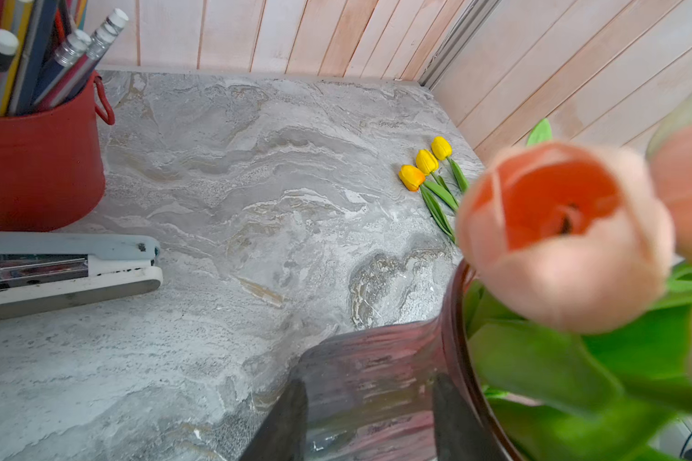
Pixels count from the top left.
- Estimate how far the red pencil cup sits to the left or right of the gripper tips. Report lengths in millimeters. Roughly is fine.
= 211 to the left
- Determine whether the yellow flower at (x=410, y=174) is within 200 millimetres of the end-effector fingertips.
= nope
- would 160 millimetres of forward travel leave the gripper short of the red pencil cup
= nope
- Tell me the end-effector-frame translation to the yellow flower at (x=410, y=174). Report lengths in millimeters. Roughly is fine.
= 63 to the right, 79 down, 396 forward
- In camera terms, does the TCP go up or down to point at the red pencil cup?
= up
